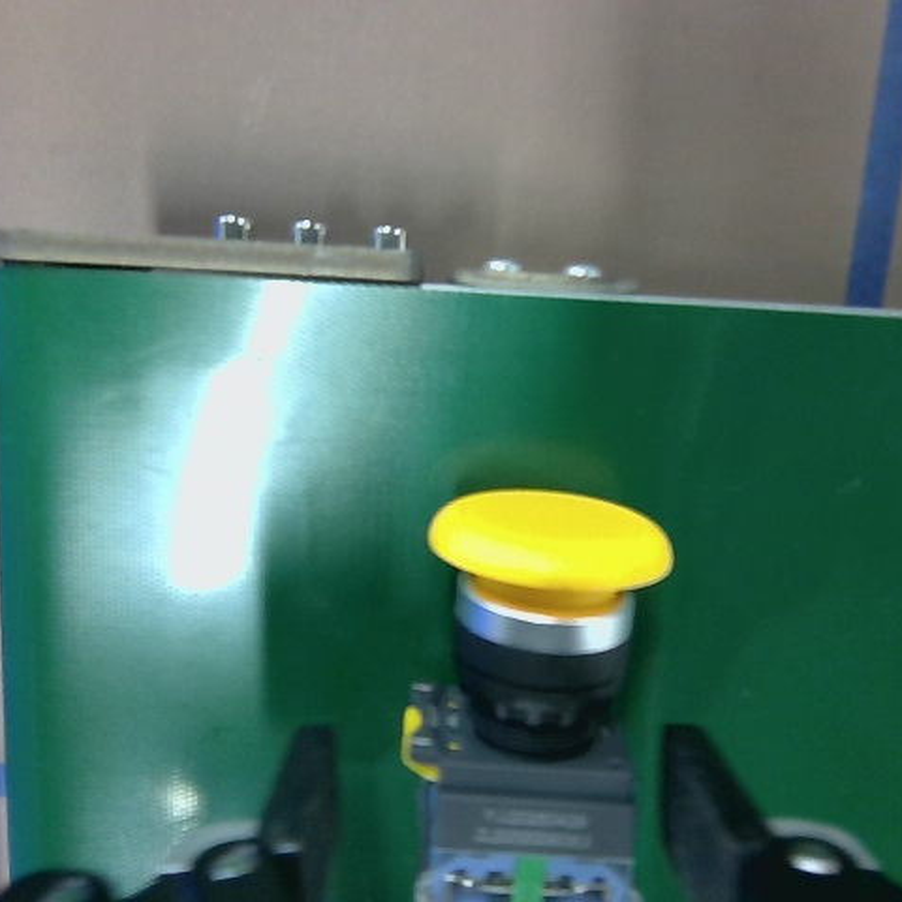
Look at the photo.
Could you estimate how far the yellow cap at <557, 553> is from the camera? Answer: Close to 15 cm.
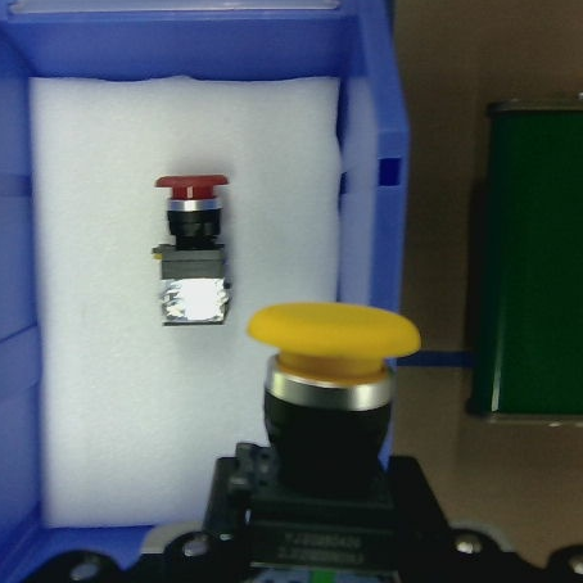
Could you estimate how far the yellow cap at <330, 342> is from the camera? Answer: Close to 13 cm.
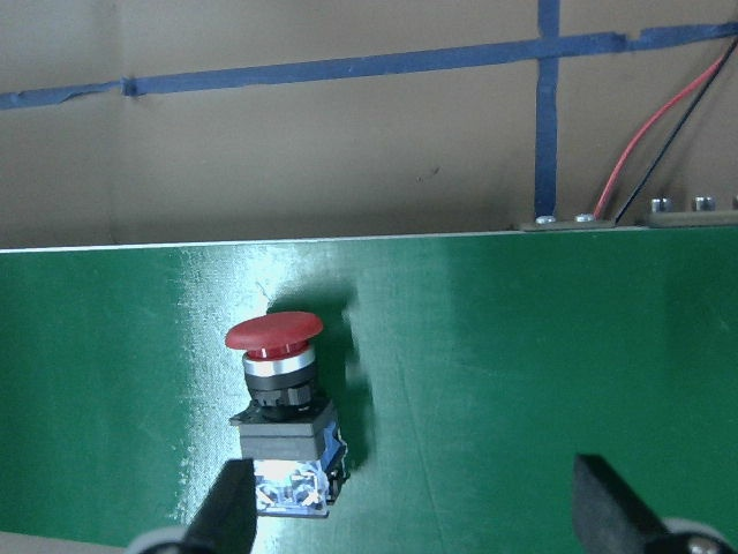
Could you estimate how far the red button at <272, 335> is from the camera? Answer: Close to 21 cm.
